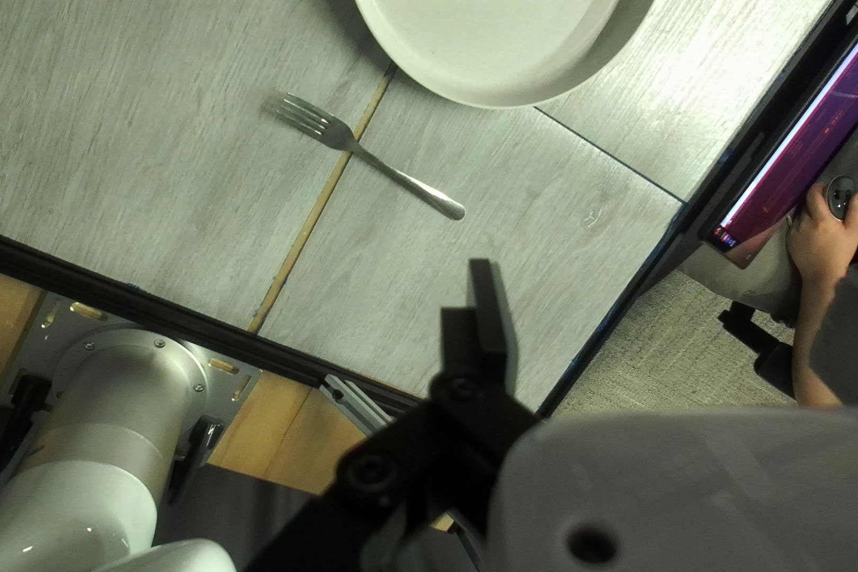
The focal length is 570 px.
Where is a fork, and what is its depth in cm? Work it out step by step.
Pixel: (317, 124)
Edge pixels: (281, 102), (465, 210)
Size in the image = sqrt((465 - 281)**2 + (210 - 102)**2) = 213 px
Actual size ~ 17.8 cm
Distance = focal length * actual size / size in the image = 570 * 17.8 / 213 = 47.6 cm
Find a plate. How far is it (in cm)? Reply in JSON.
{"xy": [501, 54], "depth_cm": 45.9}
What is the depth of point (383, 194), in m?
0.49
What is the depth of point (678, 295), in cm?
152.4
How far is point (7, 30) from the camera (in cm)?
39.3
